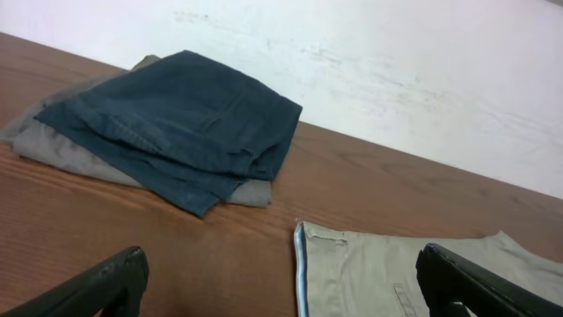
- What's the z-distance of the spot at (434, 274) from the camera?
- About 8.4 centimeters
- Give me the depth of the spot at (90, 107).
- About 34.4 centimeters
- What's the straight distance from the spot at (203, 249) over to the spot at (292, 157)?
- About 24.2 centimeters
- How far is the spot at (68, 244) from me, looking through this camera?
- About 24.6 centimeters
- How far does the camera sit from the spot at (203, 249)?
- About 28.4 centimeters
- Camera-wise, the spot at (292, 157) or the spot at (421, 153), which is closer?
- The spot at (292, 157)
